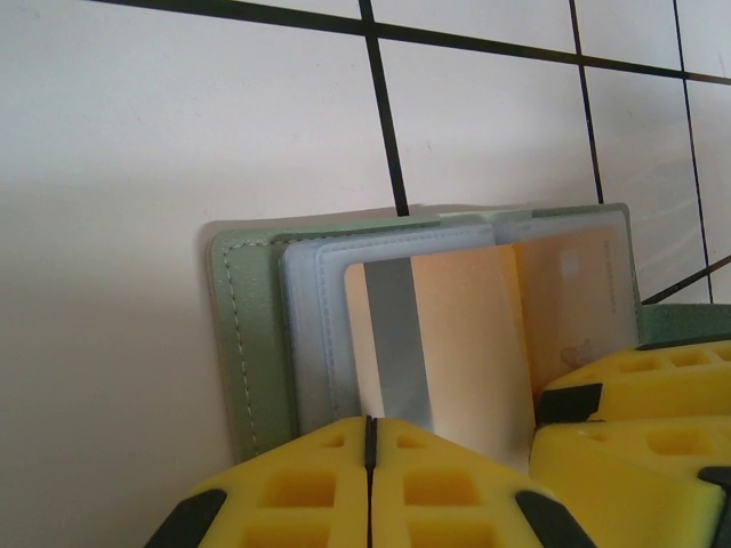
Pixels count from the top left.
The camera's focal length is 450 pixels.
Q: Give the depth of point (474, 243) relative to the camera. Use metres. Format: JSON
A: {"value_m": 0.119}
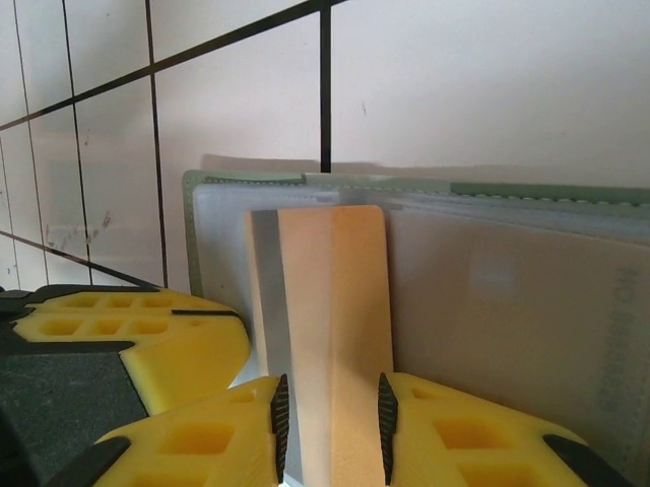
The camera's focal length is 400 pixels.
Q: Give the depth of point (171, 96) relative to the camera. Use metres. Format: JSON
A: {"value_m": 0.164}
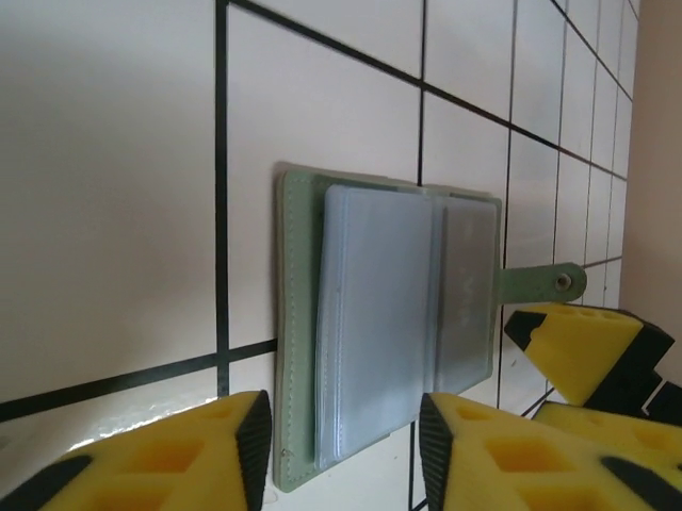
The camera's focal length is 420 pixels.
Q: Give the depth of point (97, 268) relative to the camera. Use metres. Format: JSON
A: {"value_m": 0.094}
